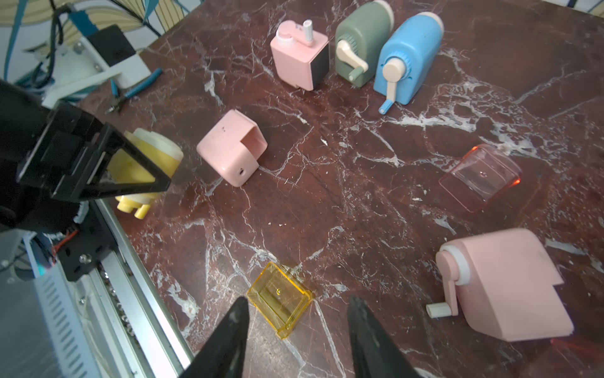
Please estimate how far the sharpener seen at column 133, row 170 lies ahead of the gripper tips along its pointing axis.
0.153 m.
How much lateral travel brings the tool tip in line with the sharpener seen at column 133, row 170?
0.182 m to the left.
